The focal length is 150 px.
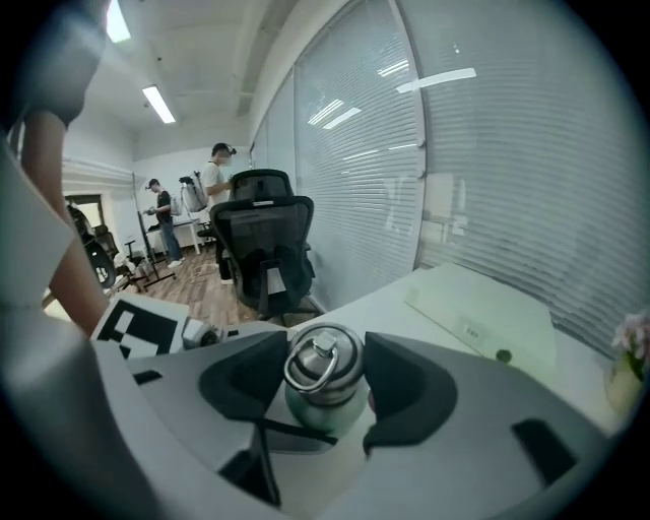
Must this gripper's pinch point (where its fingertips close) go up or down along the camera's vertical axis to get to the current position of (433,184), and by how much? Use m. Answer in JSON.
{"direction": "up", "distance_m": 0.284}

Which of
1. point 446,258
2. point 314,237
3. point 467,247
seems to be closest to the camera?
point 467,247

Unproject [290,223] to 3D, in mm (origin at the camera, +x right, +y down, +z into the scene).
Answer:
(-172, -170, 741)

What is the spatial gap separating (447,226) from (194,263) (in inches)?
139.81

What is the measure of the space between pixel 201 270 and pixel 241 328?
2860 millimetres

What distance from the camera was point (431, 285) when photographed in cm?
26.4

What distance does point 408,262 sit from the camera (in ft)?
1.737

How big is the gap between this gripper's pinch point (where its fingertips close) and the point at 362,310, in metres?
0.232

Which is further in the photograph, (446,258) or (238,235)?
(238,235)

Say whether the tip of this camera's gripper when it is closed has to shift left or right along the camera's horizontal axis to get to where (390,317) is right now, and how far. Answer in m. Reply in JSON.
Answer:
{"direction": "right", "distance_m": 0.138}

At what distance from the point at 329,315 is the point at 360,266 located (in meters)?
0.517

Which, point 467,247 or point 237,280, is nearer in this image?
point 467,247

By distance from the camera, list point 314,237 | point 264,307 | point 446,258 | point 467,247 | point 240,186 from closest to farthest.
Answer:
point 467,247 → point 446,258 → point 240,186 → point 264,307 → point 314,237

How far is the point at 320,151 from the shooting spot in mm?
833

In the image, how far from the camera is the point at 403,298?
1.112 feet

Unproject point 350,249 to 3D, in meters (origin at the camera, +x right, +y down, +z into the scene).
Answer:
(0.136, -0.048, 0.817)

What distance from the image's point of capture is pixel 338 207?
0.827m

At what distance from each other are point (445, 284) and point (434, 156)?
1.279 ft

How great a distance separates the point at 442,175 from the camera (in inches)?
14.23

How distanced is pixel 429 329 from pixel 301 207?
681 mm

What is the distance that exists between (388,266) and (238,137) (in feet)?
14.288

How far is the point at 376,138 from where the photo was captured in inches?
19.91

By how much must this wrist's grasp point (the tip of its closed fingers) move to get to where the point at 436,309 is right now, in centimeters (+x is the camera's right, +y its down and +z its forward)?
(21.6, 4.4, 13.9)

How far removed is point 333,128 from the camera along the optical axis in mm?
684

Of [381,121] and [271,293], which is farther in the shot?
[271,293]

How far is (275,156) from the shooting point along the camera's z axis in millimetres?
1542

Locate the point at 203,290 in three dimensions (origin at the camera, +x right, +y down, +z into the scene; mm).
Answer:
(-1561, 421, 1641)
